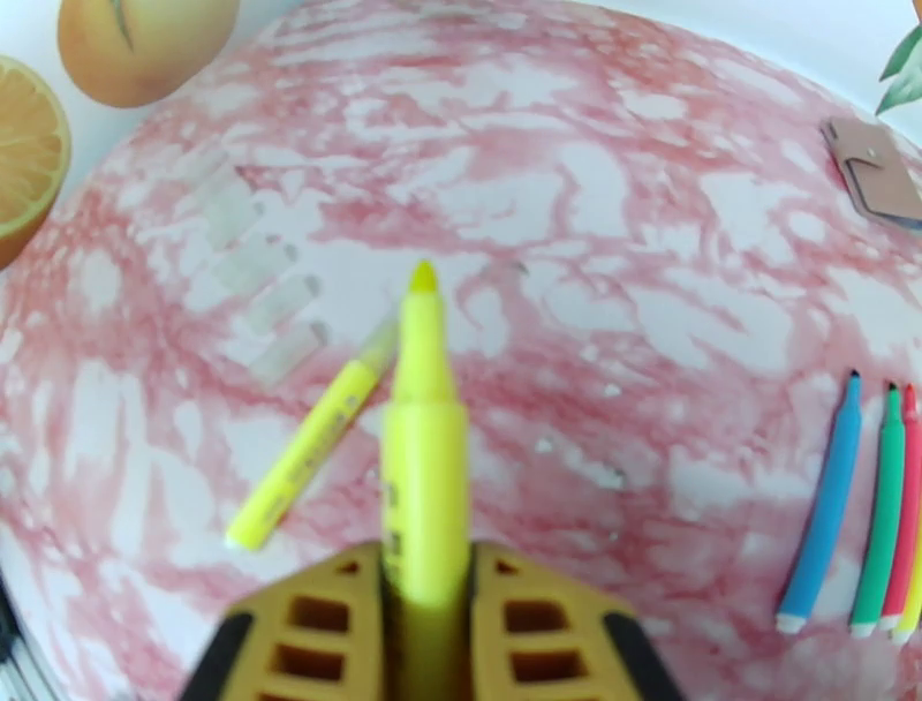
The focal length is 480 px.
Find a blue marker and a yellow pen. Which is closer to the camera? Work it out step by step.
Blue marker: pixel (814, 543), depth ≈ 12.6 cm
Yellow pen: pixel (424, 439), depth ≈ 8.2 cm
Comparison: 8.2 < 12.6
Closer to the camera: yellow pen
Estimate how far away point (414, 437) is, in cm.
8.3
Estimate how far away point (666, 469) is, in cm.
16.7
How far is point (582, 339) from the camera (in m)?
0.202
